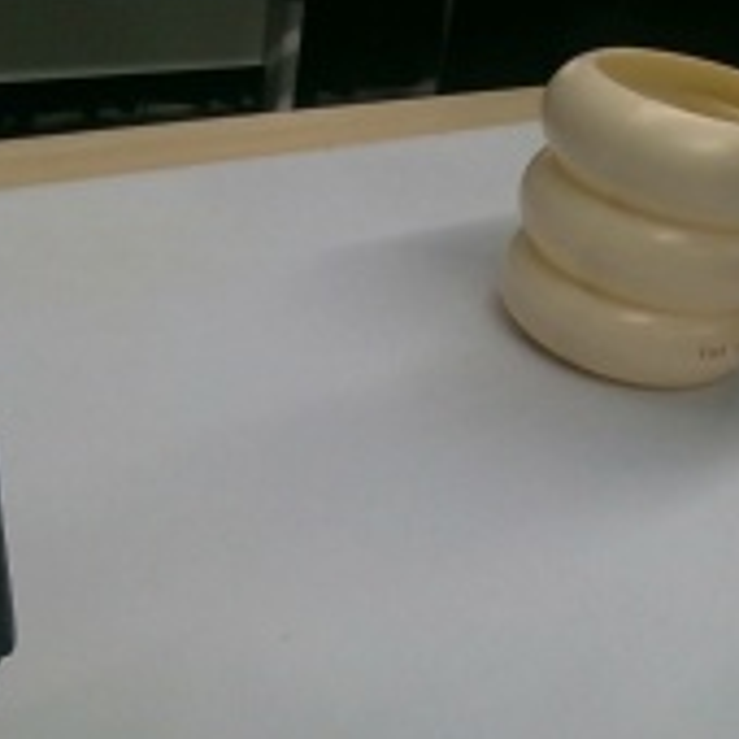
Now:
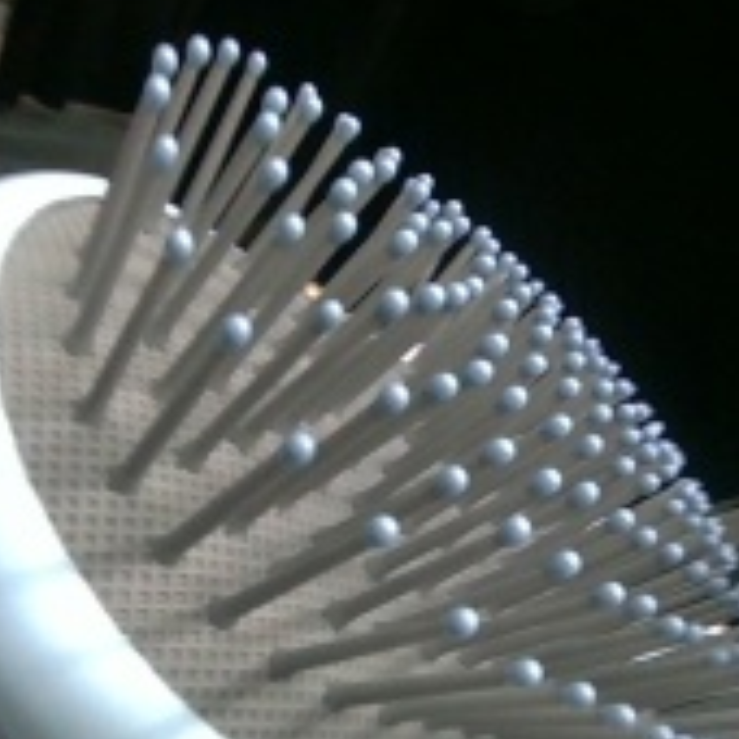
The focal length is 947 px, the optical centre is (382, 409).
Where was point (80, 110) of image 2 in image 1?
[365, 93]
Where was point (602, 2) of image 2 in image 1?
out of view
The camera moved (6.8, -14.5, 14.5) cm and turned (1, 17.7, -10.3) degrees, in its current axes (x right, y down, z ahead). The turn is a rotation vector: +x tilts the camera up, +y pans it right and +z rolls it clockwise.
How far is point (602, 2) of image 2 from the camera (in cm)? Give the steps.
In image 1: out of view, so can't triangulate
Depth by eye ≈ 126.2 cm
